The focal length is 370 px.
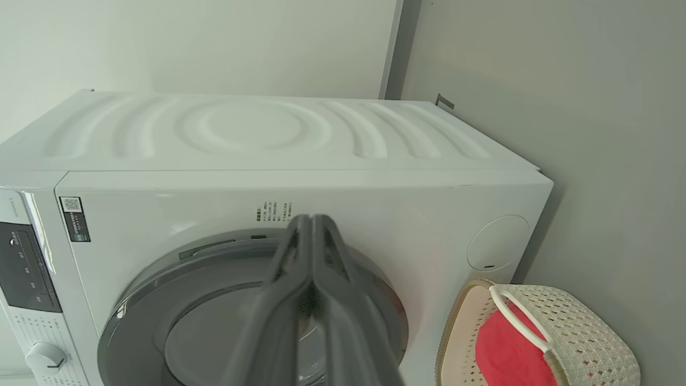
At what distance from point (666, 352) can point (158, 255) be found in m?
0.599

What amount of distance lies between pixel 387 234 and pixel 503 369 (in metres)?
0.240

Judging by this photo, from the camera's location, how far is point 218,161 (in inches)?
19.66

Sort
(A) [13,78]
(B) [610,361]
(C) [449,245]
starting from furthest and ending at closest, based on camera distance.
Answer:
(A) [13,78] → (C) [449,245] → (B) [610,361]

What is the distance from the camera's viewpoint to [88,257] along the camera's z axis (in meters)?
0.442

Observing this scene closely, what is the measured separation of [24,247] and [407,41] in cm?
96.9

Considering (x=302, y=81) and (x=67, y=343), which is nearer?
(x=67, y=343)

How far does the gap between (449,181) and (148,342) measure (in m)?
0.475

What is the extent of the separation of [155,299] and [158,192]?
0.139 meters

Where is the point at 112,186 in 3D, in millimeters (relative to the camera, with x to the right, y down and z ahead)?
(-281, -9, 414)

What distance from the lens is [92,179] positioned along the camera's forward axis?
1.392ft

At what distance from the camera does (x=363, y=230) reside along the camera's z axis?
0.505 m

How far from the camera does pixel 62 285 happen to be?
45.7 cm

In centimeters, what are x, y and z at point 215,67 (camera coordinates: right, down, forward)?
(-31.4, -30.9, 88.6)

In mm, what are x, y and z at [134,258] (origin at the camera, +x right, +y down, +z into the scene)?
(-276, 86, 448)

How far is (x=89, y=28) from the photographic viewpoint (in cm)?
78.2

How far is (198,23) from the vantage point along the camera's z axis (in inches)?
32.91

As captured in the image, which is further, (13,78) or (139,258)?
(13,78)

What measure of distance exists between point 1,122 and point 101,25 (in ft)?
1.199

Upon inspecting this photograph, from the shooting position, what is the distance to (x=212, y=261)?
1.449ft

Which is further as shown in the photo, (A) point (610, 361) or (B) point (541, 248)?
(B) point (541, 248)

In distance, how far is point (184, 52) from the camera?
855 mm

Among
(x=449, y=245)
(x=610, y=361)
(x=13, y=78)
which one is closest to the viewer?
(x=610, y=361)
